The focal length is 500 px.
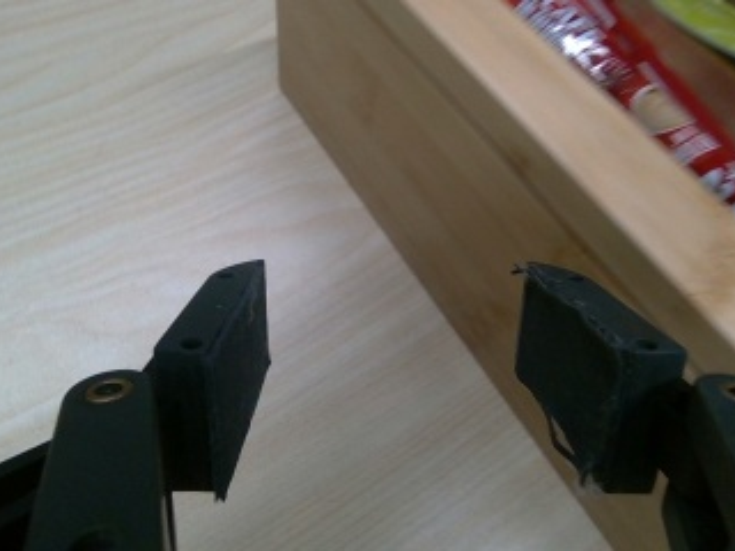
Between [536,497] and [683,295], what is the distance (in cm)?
9.0

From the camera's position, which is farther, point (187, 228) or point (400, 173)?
point (187, 228)

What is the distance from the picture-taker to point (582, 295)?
8.6cm

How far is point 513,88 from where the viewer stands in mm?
113

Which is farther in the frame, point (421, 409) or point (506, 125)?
point (421, 409)

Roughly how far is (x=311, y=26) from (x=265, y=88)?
0.057 metres

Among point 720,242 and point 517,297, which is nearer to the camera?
point 720,242

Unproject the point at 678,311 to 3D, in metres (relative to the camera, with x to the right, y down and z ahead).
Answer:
(0.059, 0.007, 0.095)

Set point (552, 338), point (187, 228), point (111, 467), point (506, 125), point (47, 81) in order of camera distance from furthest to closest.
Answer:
point (47, 81) > point (187, 228) > point (506, 125) > point (552, 338) > point (111, 467)

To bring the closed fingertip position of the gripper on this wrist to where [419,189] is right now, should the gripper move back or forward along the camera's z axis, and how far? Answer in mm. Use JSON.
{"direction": "forward", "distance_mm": 43}

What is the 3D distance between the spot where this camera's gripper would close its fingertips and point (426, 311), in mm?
68

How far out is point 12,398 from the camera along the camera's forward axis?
0.151m

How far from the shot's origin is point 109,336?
163mm

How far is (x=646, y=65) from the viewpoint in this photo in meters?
0.141

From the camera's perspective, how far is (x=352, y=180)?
0.197 metres

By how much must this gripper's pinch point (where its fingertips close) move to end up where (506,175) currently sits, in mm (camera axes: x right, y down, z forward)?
(27, -31, 6)

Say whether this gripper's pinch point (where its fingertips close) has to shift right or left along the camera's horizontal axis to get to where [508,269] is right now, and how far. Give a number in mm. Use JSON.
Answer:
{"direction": "right", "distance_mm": 32}

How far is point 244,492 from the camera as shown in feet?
0.479

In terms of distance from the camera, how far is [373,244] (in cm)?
19.1

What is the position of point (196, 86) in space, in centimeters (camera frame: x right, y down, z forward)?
(-7.6, -8.4, 21.9)

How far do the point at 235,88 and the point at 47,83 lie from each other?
0.263ft

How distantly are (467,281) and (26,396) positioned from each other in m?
0.142

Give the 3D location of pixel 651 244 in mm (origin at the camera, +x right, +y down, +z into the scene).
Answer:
(54, -6, 97)

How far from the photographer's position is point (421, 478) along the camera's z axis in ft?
0.504

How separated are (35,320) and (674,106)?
0.199 metres

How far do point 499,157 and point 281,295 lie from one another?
92 millimetres

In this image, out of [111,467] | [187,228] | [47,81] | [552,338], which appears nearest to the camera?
[111,467]
